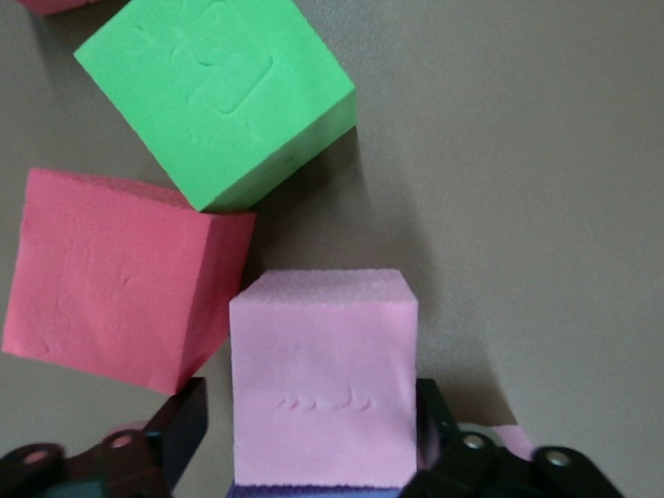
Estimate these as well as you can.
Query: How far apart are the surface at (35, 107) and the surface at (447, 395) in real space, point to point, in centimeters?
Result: Close to 23.0 centimeters.
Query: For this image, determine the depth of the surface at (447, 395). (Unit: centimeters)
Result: Estimated at 18.9 centimeters.
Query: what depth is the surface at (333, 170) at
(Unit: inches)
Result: It's about 7.0 inches away.
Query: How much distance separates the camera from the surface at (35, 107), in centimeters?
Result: About 17.9 centimeters.
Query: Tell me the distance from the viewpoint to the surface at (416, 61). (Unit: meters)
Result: I'd estimate 0.171 meters.
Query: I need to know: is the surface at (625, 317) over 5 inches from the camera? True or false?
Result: True.
